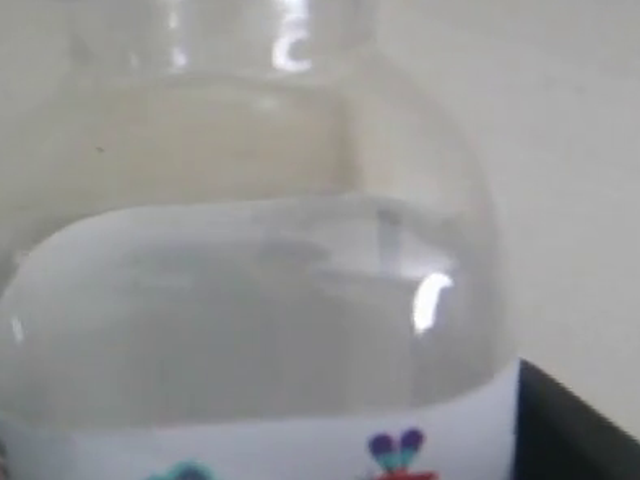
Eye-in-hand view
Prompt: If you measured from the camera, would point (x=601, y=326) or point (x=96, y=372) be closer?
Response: Point (x=96, y=372)

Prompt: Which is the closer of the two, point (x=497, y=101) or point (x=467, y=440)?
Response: Point (x=467, y=440)

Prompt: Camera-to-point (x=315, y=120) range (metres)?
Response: 0.135 m

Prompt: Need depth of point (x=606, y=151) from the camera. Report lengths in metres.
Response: 0.139 m

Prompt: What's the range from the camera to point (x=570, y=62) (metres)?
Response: 0.132 m

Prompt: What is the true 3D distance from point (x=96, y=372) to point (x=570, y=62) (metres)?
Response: 0.090 m

